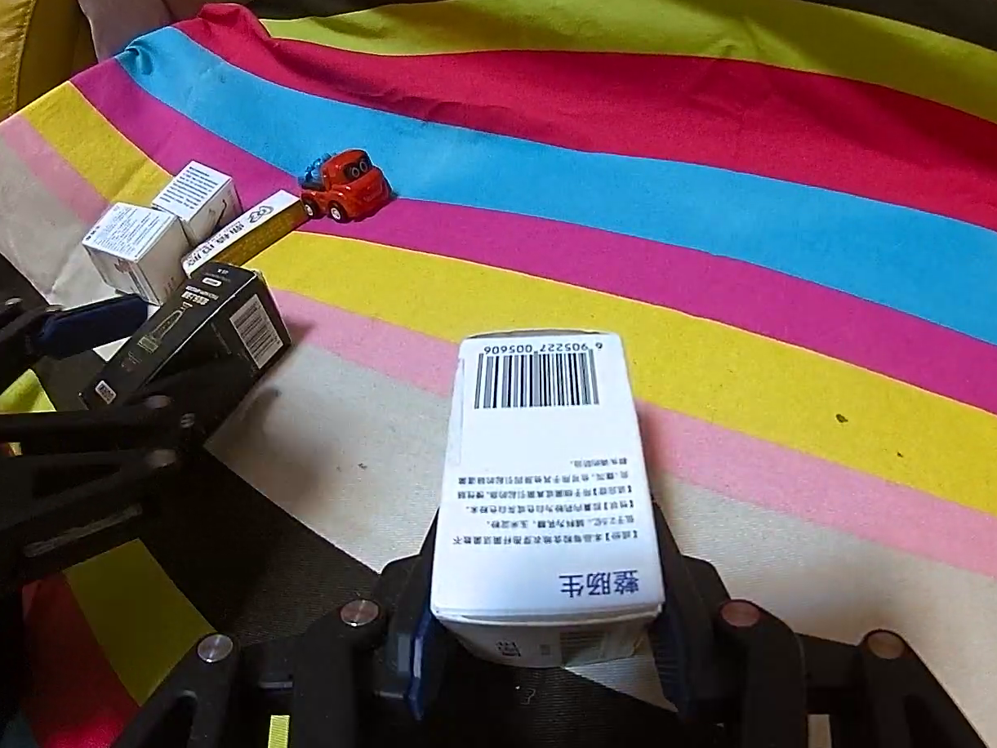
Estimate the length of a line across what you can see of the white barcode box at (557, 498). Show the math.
Actual size ≈ 3.9 cm
Edges: (440, 498), (652, 498)
Size in the image = 652 − 440 = 212 px
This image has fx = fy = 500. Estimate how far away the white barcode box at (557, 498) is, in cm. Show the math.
Distance = focal length × actual size / size in the image = 500 × 3.9 / 212 = 9.2 cm
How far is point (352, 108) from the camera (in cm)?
26.4
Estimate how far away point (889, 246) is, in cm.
17.1
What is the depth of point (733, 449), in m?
0.131
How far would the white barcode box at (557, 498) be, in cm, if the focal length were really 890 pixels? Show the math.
Distance = focal length × actual size / size in the image = 890 × 3.9 / 212 = 16.4 cm
